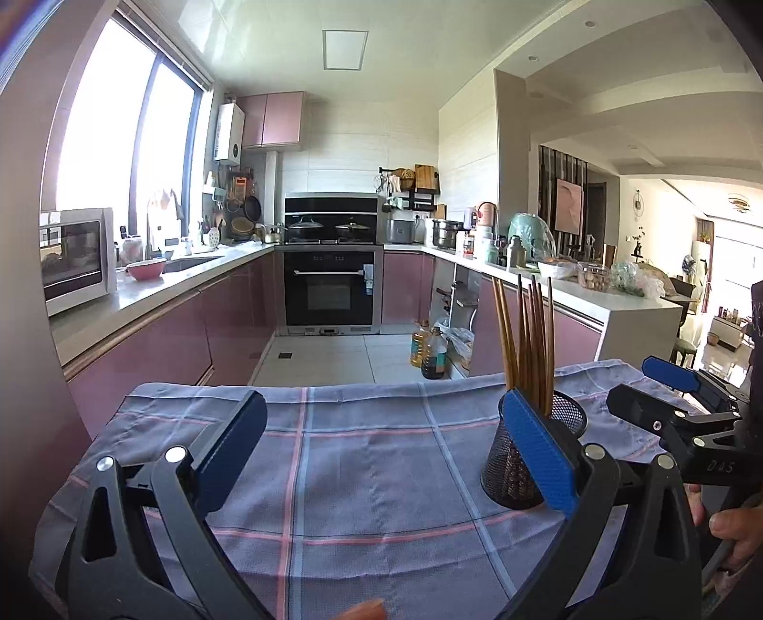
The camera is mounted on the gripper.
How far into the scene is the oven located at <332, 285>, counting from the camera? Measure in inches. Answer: ~94.2 inches
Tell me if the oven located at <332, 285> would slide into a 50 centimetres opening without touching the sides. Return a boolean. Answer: False
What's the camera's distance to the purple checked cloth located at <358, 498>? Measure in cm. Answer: ~23.6 centimetres
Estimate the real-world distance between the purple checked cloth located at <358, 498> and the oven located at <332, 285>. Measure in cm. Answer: ~222.4 centimetres
